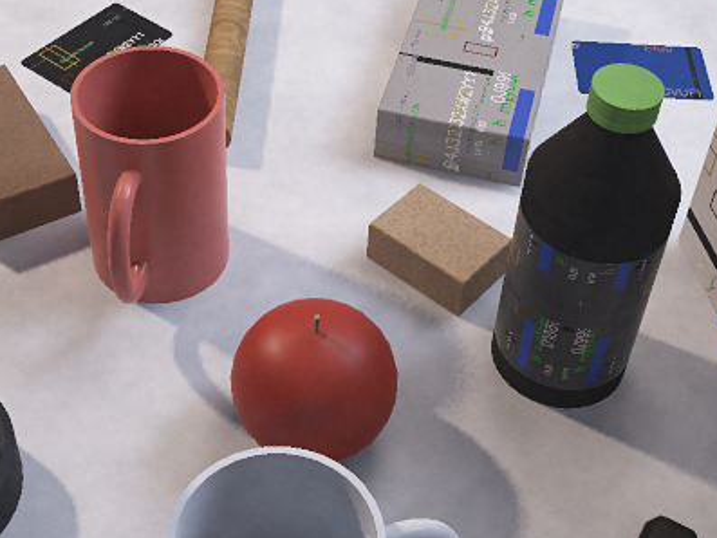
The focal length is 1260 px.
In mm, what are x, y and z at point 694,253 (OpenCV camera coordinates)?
(183, -9, 691)

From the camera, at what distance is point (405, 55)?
0.75 m

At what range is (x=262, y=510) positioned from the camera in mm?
503

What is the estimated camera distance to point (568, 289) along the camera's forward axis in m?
0.57

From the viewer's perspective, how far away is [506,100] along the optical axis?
0.73 metres

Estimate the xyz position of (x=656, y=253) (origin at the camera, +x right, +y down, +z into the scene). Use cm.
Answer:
(13.2, -0.7, 55.9)

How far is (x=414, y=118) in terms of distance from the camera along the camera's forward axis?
28.13 inches

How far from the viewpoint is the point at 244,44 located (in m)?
0.79

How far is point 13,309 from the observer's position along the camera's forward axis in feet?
2.14

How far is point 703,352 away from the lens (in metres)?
0.66

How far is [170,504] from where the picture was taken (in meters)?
0.58
